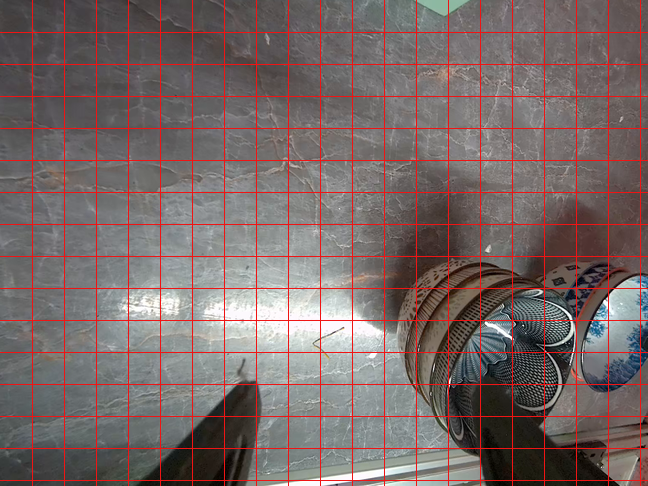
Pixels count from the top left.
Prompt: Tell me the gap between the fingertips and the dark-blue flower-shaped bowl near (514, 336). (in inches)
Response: 7.2 inches

